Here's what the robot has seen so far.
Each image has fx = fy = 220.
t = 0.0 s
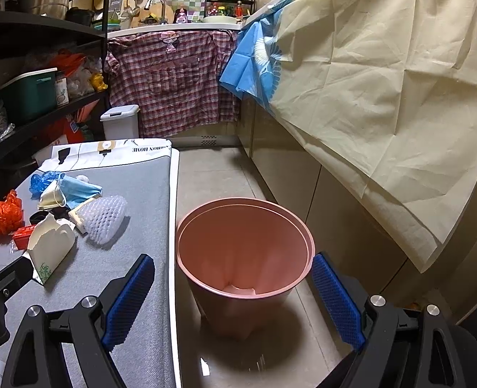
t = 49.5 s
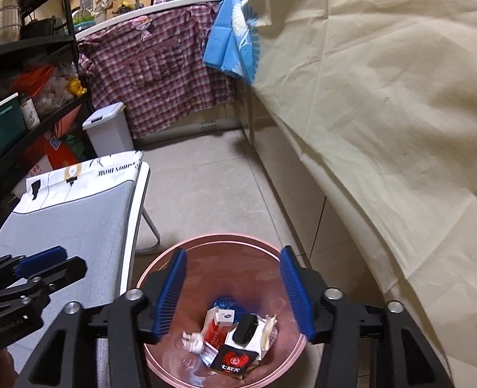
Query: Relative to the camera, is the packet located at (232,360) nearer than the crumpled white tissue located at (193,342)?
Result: yes
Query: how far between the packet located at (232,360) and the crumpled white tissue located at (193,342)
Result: 9.9 centimetres or so.
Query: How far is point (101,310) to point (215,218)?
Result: ~71.7 centimetres
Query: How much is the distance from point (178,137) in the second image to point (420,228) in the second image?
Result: approx 134.4 centimetres
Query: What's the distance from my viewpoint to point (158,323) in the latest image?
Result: 6.4 centimetres, roughly.
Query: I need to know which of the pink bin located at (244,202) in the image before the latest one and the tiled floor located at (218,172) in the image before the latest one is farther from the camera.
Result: The more distant is the tiled floor.
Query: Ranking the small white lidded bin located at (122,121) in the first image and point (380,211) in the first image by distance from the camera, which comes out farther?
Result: The small white lidded bin located at (122,121) in the first image is further.
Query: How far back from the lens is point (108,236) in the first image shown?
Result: Roughly 28.6 centimetres.
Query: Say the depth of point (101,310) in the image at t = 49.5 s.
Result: Approximately 6.8 centimetres.
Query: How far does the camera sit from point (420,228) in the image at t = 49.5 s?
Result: Roughly 9.9 centimetres from the viewpoint.
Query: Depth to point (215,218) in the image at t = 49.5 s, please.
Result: Approximately 78.4 centimetres.
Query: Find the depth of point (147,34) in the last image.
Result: Roughly 83.2 centimetres.
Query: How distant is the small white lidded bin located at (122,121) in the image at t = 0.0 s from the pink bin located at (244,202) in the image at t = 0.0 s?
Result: Looks like 90.3 centimetres.
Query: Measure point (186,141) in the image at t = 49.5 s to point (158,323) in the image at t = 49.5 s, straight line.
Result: It's about 128.1 centimetres.
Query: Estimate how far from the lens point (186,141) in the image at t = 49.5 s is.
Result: Roughly 126.2 centimetres from the viewpoint.
